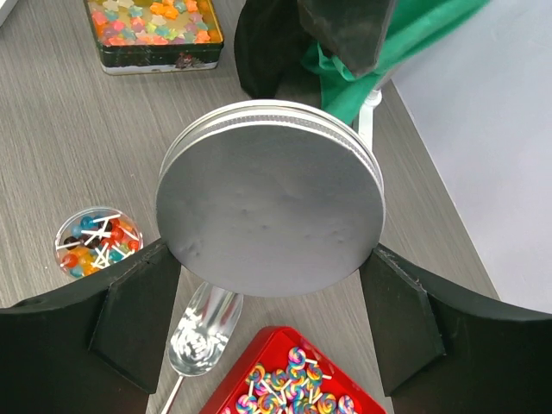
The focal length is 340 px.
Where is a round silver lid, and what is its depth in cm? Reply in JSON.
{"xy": [271, 209], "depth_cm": 11.4}
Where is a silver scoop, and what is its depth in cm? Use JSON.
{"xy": [205, 327], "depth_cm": 39.0}
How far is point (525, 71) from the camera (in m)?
0.48
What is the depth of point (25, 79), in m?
0.42
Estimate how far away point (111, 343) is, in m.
0.09
